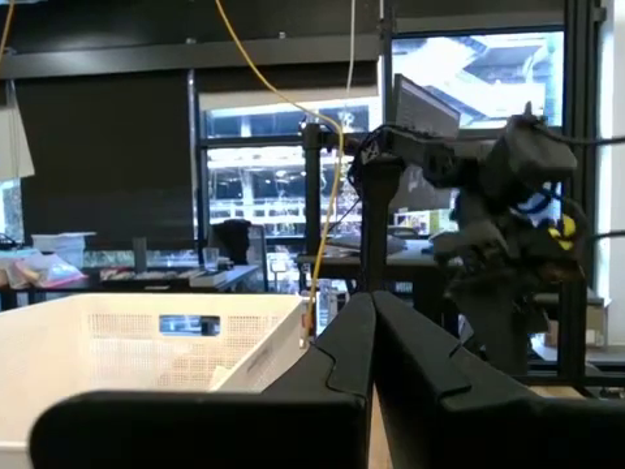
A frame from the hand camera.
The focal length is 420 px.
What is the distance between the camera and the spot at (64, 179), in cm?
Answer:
approx. 319.2 centimeters
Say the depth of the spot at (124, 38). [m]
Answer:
approx. 3.160 meters
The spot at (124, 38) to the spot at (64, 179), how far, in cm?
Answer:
approx. 114.0 centimeters
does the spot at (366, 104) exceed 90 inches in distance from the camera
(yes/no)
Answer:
yes
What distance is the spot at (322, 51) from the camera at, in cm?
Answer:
approx. 301.1 centimeters
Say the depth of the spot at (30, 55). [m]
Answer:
approx. 3.231 meters
